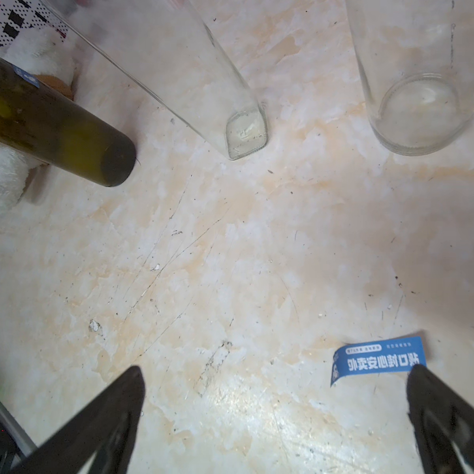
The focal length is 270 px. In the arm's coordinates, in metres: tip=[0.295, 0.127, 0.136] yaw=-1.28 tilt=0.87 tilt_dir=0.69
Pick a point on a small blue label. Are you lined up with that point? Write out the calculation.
Small blue label: pixel (26, 78)
Spot straight below the gripper: (339, 353)
Gap right in the image ≈ -0.277 m
Gap up in the image ≈ 0.244 m
Image right, in the arm's axes = (cos(yaw), sin(yaw)) = (cos(-1.28), sin(-1.28)) = (0.287, -0.958)
Image up, in the arm's axes = (-sin(yaw), cos(yaw)) = (0.958, 0.287)
Move = gap right * image right + gap up * image up = -0.277 * (0.287, -0.958) + 0.244 * (0.958, 0.287) = (0.154, 0.335) m
Goal = tip + move = (0.295, 0.127) + (0.154, 0.335) = (0.449, 0.462) m
Distance to move = sqrt(0.154^2 + 0.335^2) = 0.369 m
Lined up (within 0.02 m)? 0.369 >= 0.02, so no
